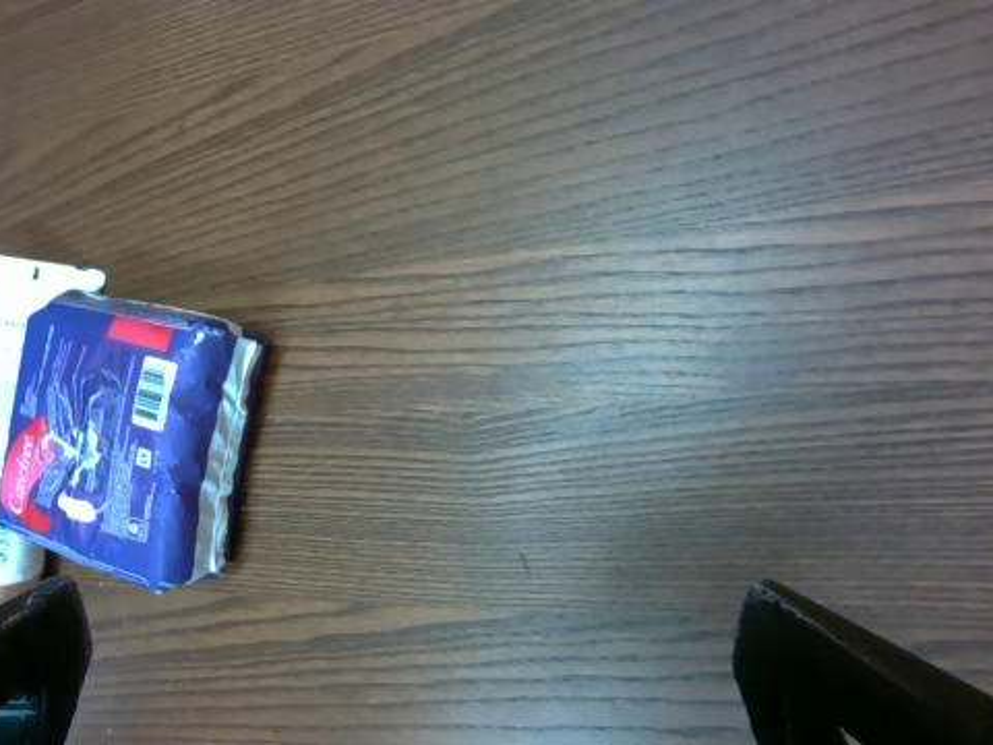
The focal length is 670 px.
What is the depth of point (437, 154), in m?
0.328
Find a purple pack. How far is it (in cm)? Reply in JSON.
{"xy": [139, 373], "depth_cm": 31.6}
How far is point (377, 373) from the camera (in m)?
0.334
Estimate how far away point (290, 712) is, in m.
0.341
